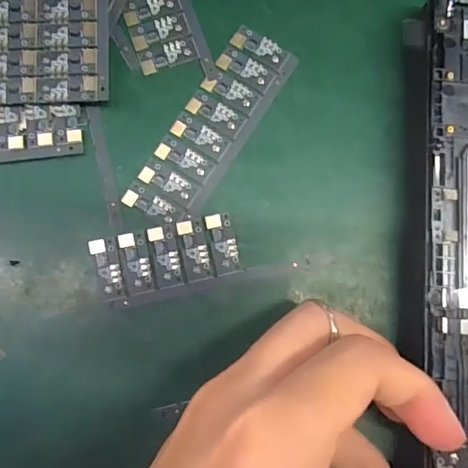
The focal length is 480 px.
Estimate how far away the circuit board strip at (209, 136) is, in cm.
20.7
